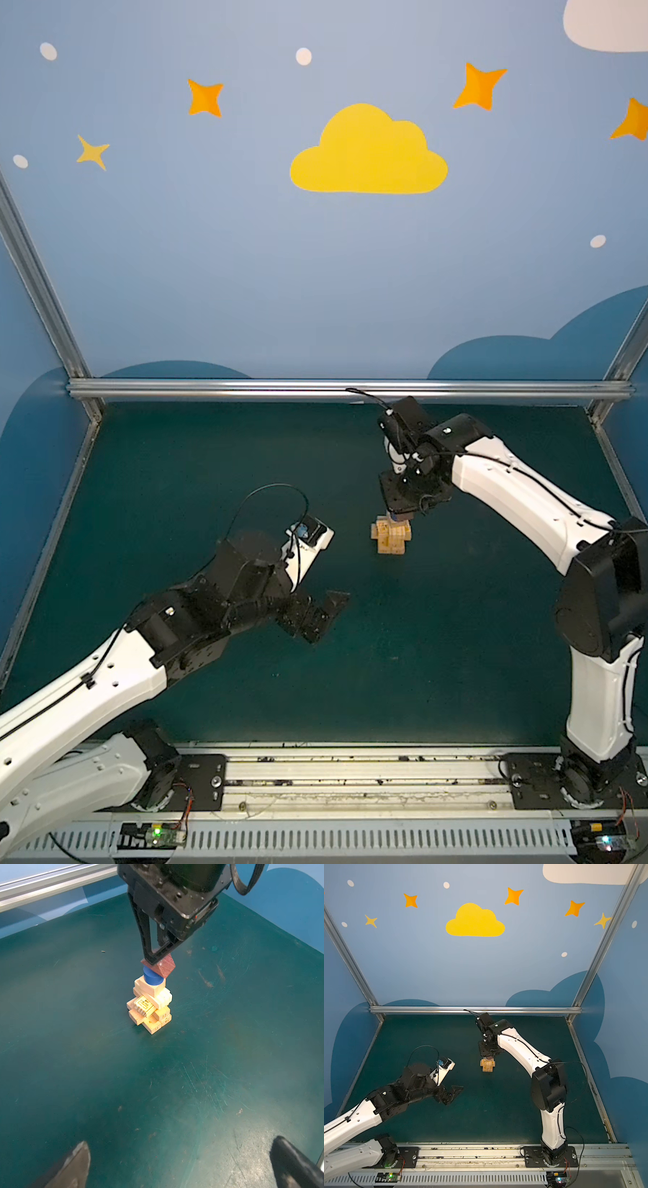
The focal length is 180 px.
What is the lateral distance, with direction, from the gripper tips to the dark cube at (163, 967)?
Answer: 0.018 m to the left
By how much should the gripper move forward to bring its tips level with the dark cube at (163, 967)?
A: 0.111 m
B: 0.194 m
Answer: B: 0.194 m
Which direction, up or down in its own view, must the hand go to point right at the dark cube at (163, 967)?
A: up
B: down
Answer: A: up
